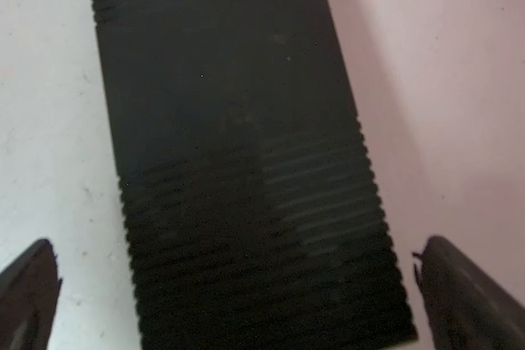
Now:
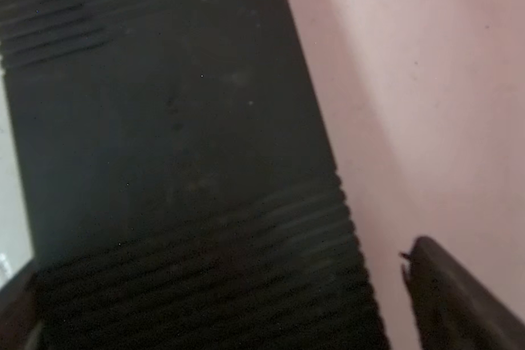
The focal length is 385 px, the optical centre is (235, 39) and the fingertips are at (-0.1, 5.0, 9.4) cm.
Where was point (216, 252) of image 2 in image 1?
[257, 174]
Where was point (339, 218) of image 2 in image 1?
[358, 155]
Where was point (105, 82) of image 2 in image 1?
[174, 35]
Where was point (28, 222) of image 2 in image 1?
[112, 142]
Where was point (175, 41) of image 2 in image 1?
[230, 6]
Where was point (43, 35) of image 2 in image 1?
out of view
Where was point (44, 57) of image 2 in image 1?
[128, 14]
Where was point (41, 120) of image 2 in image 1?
[127, 61]
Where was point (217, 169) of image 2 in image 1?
[260, 108]
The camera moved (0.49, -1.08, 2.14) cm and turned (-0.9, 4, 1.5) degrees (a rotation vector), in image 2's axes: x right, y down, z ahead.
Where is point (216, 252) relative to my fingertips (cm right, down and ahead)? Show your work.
Same point in image 1: (257, 174)
Lens distortion: small
With the camera's turn undone = (257, 174) rotated by (0.9, -4, -1.5) degrees = (233, 167)
Disparity in y = 167 − 252 = -85 px
Pixels from centre = 167 − 39 = 128 px
Depth = (focal length × move down − pixels from centre × move ahead) ÷ disparity = (385 × (-1.08) − 128 × 2.14) ÷ (-85) = (-415.8 − 273.92) ÷ (-85) = -689.72 ÷ (-85) = 8.1 cm
Right of the camera ≈ -0.4 cm
Down from the camera ≈ 4.2 cm
From the fingertips = (right, down, depth) − fingertips = (-0.4, 4.2, 8.1) − (-0.1, 5.0, 9.4) = (-0.3, -0.8, -1.3) cm
Between the fingers? maybe
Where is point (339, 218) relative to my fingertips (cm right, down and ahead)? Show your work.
Same point in image 1: (358, 155)
Lens distortion: small
With the camera's turn undone = (358, 155) rotated by (0.9, -4, -1.5) degrees = (331, 143)
Disparity in y = 143 − 218 = -75 px
Pixels from centre = 143 − 39 = 104 px
Depth = (focal length × move down − pixels from centre × move ahead) ÷ disparity = (385 × (-1.08) − 104 × 2.14) ÷ (-75) = (-415.8 − 222.56) ÷ (-75) = -638.36 ÷ (-75) = 8.5 cm
Right of the camera ≈ 2.3 cm
Down from the camera ≈ 3.7 cm
From the fingertips = (right, down, depth) − fingertips = (2.3, 3.7, 8.5) − (-0.1, 5.0, 9.4) = (2.4, -1.3, -0.9) cm
Between the fingers? maybe
